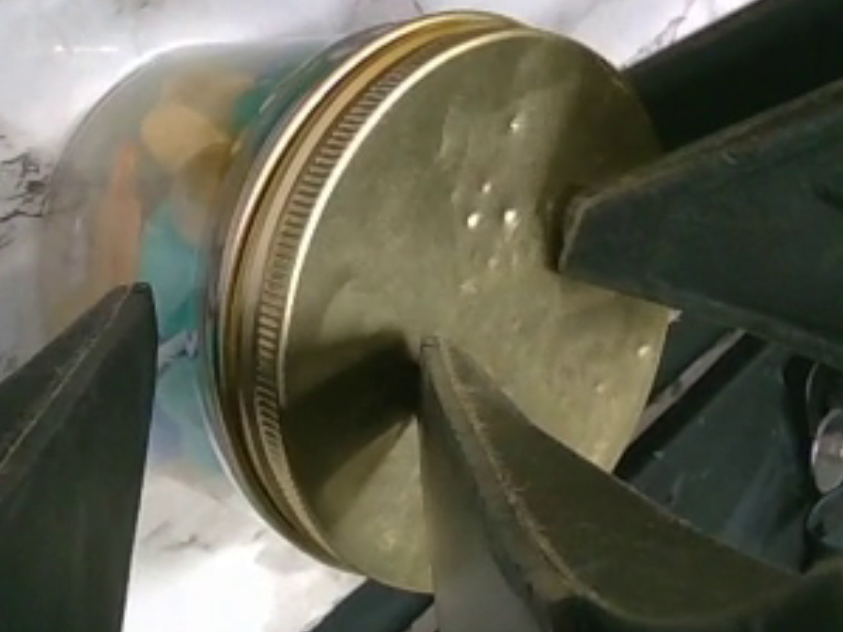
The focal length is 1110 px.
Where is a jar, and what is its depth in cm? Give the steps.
Position in the image: (325, 207)
Endpoints: (339, 41), (374, 576)
Size in pixels = √((374 − 339)² + (576 − 41)²) = 536 px
True size ≈ 7.1 cm
Depth = focal length × true size / size in pixels = 1110 × 7.1 / 536 = 14.7 cm
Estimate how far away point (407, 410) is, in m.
0.146
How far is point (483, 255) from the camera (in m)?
0.152
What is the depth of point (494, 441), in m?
0.104
